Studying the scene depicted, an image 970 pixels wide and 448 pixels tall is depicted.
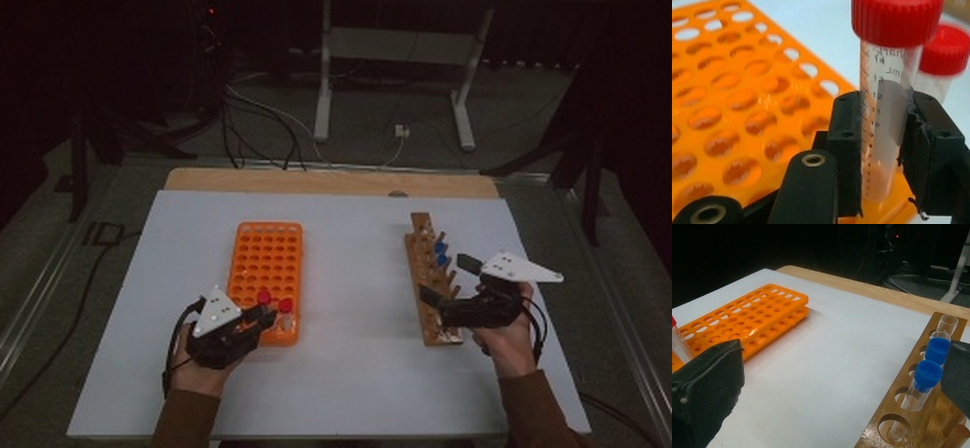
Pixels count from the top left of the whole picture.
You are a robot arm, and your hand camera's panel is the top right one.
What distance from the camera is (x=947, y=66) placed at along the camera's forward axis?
0.290 feet

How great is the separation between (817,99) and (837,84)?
20 millimetres

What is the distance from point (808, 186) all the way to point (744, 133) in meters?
0.105

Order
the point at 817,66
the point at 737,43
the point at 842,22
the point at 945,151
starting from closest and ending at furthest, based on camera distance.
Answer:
the point at 945,151 → the point at 817,66 → the point at 737,43 → the point at 842,22

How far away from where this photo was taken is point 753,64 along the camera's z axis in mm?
203

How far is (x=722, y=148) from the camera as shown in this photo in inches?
6.15

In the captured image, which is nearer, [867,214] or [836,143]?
[836,143]

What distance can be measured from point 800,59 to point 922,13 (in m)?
0.160

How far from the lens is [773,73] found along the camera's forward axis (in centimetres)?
19.2

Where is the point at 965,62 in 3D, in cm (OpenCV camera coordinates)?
(4.9, -1.7, 9.0)

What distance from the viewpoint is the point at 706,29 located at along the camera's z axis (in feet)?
0.753

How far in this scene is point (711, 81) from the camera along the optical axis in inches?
7.45

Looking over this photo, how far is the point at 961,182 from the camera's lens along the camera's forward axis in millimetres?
67

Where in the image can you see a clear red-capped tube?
(892, 80)

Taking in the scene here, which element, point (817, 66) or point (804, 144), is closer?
point (804, 144)

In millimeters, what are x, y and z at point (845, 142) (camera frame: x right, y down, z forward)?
(7, 8, 74)

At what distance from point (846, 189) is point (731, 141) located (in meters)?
0.095

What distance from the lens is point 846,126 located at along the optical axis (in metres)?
0.080
